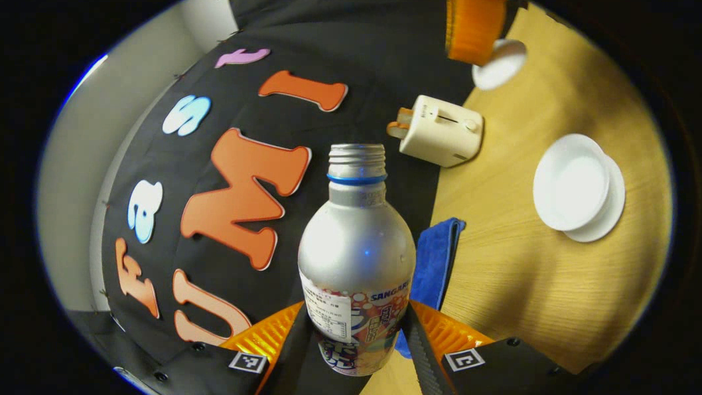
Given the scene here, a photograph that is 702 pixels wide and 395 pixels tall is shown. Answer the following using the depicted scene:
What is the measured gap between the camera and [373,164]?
3.53 inches

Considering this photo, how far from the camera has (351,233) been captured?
0.09m

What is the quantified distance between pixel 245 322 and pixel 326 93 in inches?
30.20

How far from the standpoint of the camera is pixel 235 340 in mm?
73

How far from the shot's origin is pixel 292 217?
1.720 feet

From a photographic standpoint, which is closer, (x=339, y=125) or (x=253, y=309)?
(x=253, y=309)

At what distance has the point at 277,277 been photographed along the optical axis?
469 mm

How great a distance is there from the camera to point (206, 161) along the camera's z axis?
21.91 inches

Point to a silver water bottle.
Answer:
(357,249)

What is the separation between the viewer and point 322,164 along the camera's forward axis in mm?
584

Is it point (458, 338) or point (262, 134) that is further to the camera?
point (262, 134)

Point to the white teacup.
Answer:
(572, 186)

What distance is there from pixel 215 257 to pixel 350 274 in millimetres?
548

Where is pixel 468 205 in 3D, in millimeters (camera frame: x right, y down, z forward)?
(234, 14, 377)

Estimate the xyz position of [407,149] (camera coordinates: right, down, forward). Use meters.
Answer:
(0.140, -0.138, 0.511)

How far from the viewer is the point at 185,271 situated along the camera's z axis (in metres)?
0.44

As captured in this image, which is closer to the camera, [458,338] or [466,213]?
[458,338]

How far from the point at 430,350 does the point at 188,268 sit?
64.6cm

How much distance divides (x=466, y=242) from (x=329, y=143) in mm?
464
